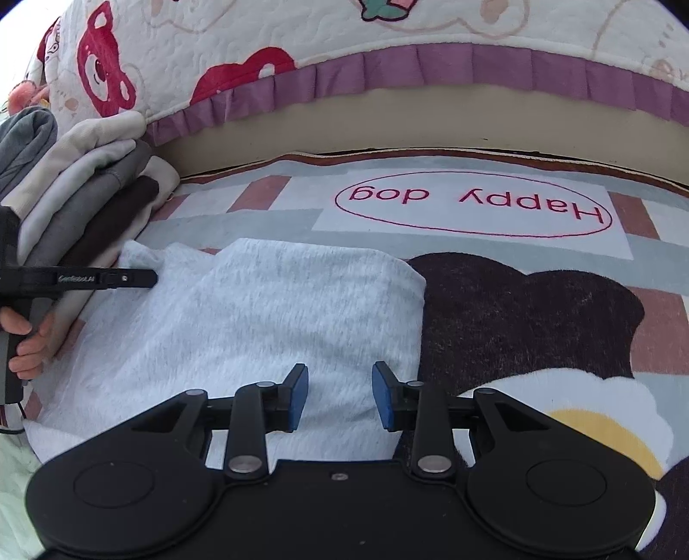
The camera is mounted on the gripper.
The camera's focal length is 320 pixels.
Prompt: depth from camera for point 421,314
Response: That's 7.5 inches.

Prompt: What is the depth value of point 98,241?
Response: That's 13.8 inches.

Prompt: Tell me the distance from the camera to point 478,109.
Response: About 10.9 inches from the camera.

Prompt: How much depth separates point 376,232 from point 236,59?
Response: Depth difference is 1.6 inches.

Prompt: Between point 341,257 and point 543,102, which is nearer the lens?
Response: The closer one is point 341,257.

Prompt: Estimate the true distance between point 98,241 and point 376,232.
Response: About 15.0 inches.

